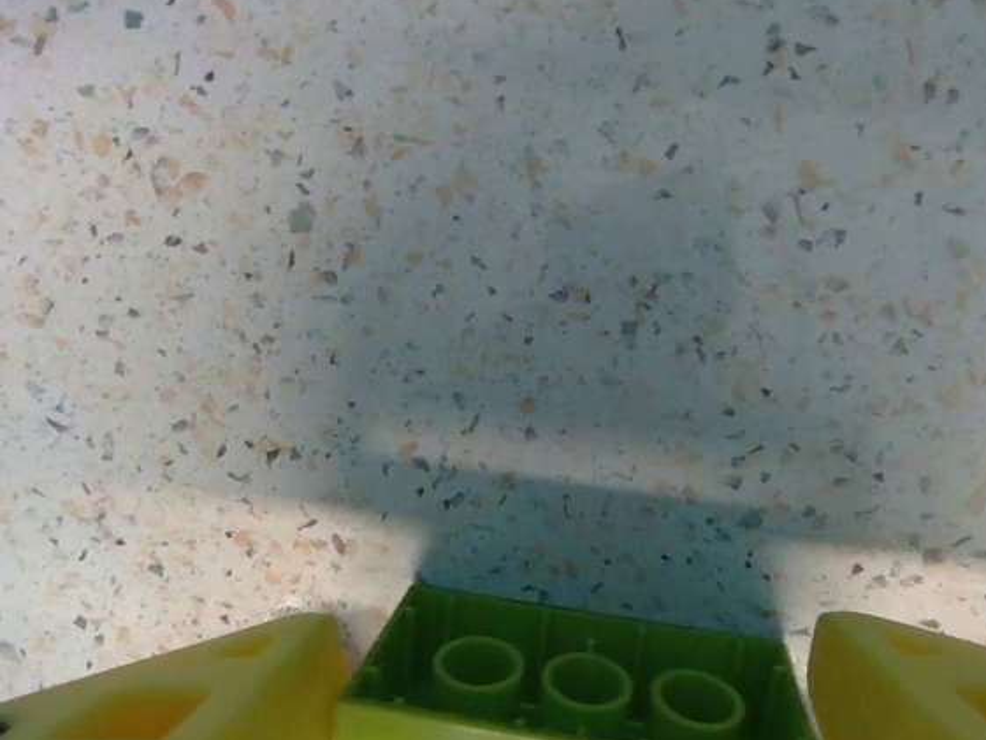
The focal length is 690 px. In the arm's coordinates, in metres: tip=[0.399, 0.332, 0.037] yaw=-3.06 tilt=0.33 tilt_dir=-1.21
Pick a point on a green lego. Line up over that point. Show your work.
Green lego: at (580, 684)
Where the gripper would land: (577, 635)
Gap right in the image ≈ 0.000 m
Gap up in the image ≈ -0.007 m
Image right, in the arm's axes = (cos(yaw), sin(yaw)) = (cos(-3.06), sin(-3.06)) = (-0.997, -0.082)
Image up, in the arm's axes = (-sin(yaw), cos(yaw)) = (0.082, -0.997)
Move = gap right × image right + gap up × image up = 0.000 × (-0.997, -0.082) + (-0.007) × (0.082, -0.997) = (-0.001, 0.007) m
New position = tip + move = (0.399, 0.332) + (-0.001, 0.007) = (0.398, 0.339) m
Length of the move = √((-0.001)² + 0.007²) = 0.007 m
Lined up before moving (within 0.02 m)? 0.007 < 0.02, so yes
